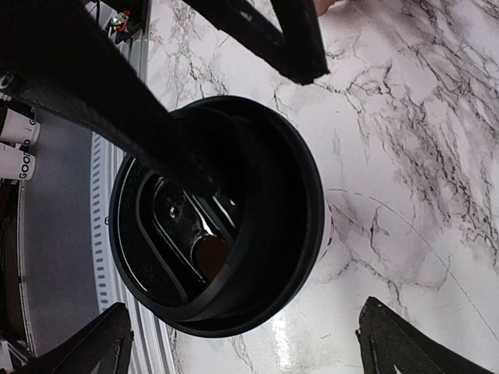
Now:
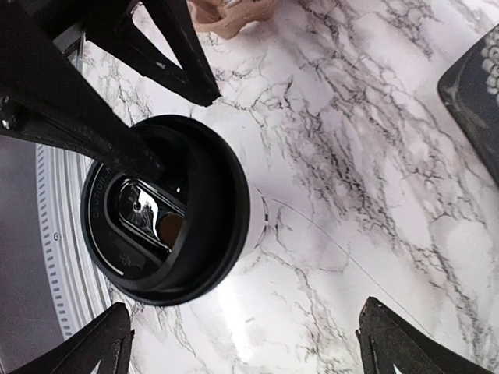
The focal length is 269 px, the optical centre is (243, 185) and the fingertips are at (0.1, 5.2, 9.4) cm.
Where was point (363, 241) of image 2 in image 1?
[465, 254]
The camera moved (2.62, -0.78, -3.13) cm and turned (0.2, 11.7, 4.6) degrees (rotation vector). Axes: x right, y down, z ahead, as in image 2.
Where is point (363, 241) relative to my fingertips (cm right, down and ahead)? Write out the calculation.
In image 1: (465, 254)
Lens distortion: too large to triangulate
Depth by eye: about 18.5 cm
Right of the camera: about 9.0 cm
Down from the camera: about 4.2 cm
From the fingertips = (right, down, depth) - fingertips = (9.0, 4.2, 18.5) - (0.1, 5.2, 9.4) = (8.9, -1.0, 9.1) cm
Between the fingers? no
